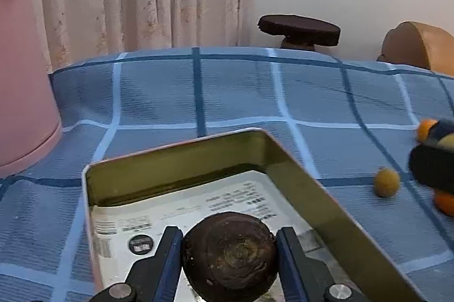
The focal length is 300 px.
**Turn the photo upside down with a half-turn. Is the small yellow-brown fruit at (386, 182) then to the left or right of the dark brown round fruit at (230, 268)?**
Left.

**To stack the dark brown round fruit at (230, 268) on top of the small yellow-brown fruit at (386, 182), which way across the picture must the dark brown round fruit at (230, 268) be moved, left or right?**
Right.

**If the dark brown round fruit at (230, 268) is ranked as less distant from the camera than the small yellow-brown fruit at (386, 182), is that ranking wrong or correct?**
Correct.

